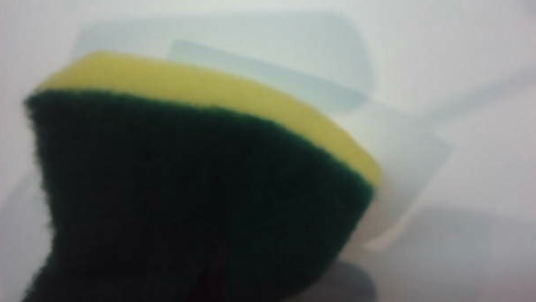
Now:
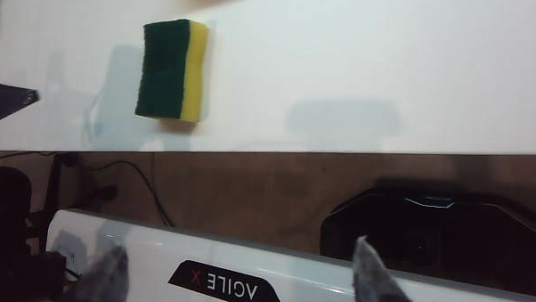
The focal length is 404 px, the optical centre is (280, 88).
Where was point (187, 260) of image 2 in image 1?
out of view
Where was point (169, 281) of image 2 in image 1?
out of view
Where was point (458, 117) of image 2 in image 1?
out of view
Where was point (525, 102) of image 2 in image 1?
out of view
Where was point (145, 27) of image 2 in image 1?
out of view
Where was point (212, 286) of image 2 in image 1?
out of view
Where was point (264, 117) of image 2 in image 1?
out of view
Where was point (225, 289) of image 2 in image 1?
out of view
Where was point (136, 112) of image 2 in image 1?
out of view
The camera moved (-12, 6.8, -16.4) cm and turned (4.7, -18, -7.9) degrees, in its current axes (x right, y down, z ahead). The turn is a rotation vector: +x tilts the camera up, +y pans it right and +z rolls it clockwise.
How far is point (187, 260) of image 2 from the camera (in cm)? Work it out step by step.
Match in image 1: out of view, so can't triangulate
Depth ≈ 41.3 cm
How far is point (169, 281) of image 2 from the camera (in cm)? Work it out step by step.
Match in image 1: out of view, so can't triangulate
Depth ≈ 42.4 cm
